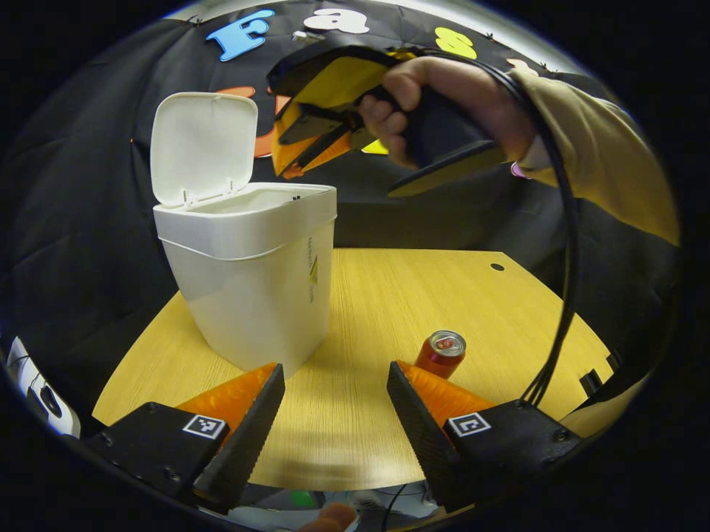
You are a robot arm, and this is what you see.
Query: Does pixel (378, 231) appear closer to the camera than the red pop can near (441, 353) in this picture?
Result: No
